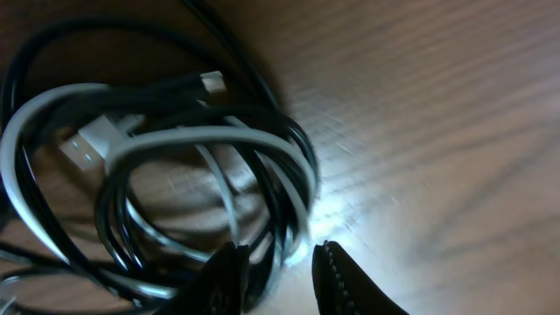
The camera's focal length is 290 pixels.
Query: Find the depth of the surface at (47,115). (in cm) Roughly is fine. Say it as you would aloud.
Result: ten centimetres
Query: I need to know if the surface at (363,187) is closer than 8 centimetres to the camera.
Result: no
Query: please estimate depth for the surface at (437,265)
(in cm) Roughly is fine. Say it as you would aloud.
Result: seventeen centimetres
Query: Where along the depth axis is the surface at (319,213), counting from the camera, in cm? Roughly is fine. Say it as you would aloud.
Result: fourteen centimetres
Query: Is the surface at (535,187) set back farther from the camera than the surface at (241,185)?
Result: yes
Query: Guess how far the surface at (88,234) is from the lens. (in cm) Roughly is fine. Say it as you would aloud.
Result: twelve centimetres
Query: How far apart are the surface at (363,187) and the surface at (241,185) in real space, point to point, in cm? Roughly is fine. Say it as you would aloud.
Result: six centimetres
